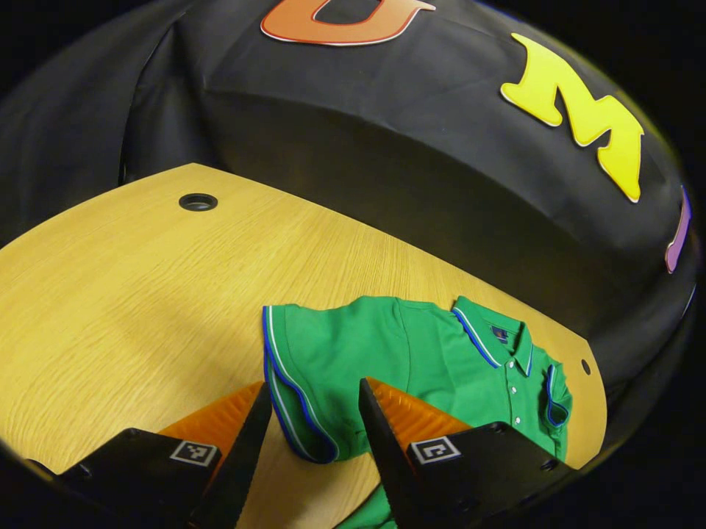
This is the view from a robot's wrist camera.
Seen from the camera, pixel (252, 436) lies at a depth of 0.077 m.
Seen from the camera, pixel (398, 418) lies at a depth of 0.085 m.
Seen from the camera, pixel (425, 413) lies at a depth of 0.088 m.
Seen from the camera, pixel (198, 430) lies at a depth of 0.060 m.
